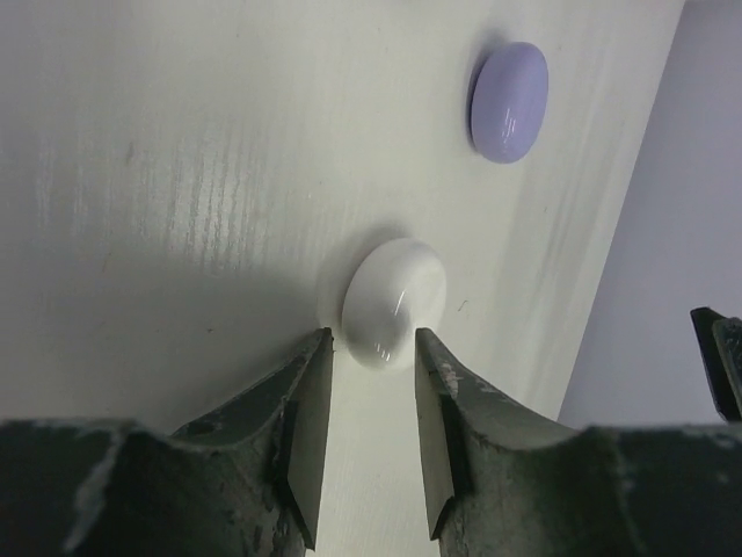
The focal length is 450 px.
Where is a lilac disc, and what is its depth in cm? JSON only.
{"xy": [511, 89], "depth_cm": 17.7}
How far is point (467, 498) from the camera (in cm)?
6.7
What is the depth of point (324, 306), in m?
0.147
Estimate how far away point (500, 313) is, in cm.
30.5
